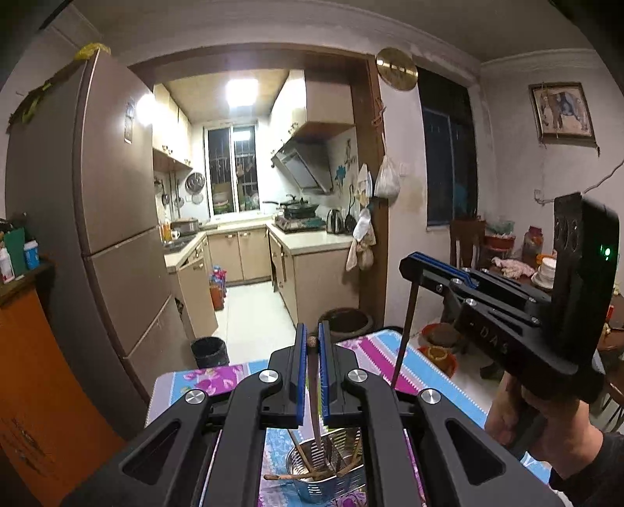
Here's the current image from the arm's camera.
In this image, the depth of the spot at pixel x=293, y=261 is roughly 5.5 feet.
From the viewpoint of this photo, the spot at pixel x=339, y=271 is 5.8 feet away.
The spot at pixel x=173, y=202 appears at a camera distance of 9.3 feet.
